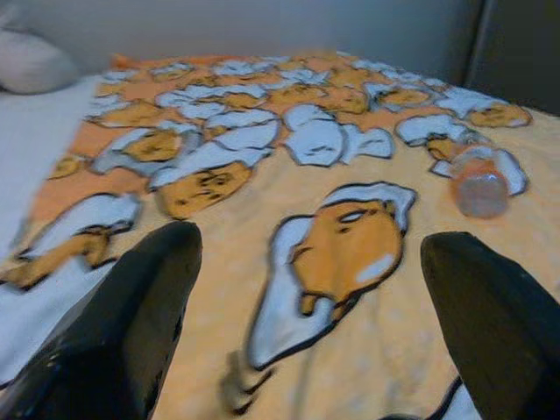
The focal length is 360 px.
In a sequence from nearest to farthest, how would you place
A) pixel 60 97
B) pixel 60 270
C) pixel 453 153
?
pixel 60 270 < pixel 453 153 < pixel 60 97

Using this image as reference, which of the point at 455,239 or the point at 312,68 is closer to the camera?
the point at 455,239

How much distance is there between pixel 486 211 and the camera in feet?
1.234

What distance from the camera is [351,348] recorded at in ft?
0.828

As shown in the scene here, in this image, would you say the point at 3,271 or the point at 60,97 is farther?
the point at 60,97

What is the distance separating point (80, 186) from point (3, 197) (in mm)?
108

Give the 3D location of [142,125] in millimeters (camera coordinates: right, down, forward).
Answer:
(-259, -158, 674)

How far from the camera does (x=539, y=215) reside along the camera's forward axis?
1.217ft

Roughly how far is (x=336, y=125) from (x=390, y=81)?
0.340 m

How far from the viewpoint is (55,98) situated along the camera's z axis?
906 millimetres

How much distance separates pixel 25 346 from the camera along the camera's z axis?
0.844 feet

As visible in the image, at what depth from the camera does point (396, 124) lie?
58.9 cm

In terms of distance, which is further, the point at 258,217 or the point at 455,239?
the point at 258,217

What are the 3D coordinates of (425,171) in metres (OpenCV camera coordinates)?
(0.184, -0.049, 0.449)

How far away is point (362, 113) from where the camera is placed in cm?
65.2

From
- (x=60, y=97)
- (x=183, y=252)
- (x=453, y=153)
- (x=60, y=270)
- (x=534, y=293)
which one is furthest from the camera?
(x=60, y=97)

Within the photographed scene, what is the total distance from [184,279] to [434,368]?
0.733ft

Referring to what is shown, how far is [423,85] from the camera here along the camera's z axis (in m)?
0.805

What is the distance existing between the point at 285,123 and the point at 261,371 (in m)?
0.472

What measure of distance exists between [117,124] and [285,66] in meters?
0.570

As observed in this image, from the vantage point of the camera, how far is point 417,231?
1.153ft

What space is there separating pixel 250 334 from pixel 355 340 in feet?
0.250

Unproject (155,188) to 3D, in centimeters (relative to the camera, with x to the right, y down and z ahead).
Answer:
(-15.7, -2.6, 45.3)
